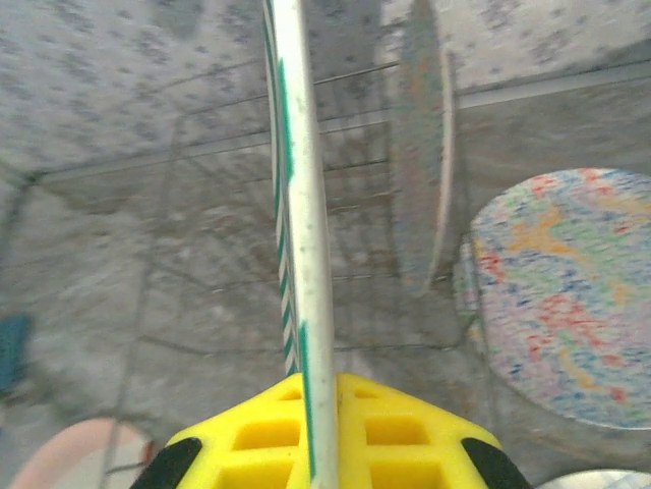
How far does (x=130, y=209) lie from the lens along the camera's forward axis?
2.036ft

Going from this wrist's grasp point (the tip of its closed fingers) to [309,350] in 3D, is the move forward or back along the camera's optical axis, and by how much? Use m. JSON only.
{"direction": "back", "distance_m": 0.037}

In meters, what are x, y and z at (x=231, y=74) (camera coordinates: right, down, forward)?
(-0.126, -0.225, 0.523)

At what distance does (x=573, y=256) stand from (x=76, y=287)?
0.654m

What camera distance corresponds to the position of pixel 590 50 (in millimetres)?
470

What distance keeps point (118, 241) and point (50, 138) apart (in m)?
0.231

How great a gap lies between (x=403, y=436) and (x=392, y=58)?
50.2 cm

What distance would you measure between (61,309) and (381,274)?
47.7 cm

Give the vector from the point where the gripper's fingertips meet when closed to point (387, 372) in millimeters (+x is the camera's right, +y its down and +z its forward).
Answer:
(61, 97, 318)

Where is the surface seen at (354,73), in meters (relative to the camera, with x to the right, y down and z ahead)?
(0.036, -0.221, 0.512)

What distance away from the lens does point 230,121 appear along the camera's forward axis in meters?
0.605

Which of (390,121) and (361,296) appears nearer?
(361,296)

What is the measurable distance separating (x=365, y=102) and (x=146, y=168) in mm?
368

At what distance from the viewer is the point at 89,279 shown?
588 millimetres

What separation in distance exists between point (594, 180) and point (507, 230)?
0.104 m

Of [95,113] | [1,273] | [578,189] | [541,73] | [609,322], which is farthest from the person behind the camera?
[1,273]

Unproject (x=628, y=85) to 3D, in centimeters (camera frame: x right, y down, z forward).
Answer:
(35.0, -18.5, 45.6)

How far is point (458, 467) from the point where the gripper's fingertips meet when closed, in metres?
0.042

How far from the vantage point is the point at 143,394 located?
0.486 m

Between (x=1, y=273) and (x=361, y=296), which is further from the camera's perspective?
(x=1, y=273)

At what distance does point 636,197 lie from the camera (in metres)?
0.399

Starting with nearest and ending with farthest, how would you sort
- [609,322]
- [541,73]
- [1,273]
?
[609,322]
[541,73]
[1,273]

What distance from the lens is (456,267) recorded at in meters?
0.427

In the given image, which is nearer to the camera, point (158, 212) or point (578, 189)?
point (578, 189)

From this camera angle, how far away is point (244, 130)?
0.623 meters

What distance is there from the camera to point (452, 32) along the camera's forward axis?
1.490 feet

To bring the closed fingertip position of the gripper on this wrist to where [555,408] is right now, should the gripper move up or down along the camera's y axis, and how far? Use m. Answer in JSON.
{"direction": "down", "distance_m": 0.109}
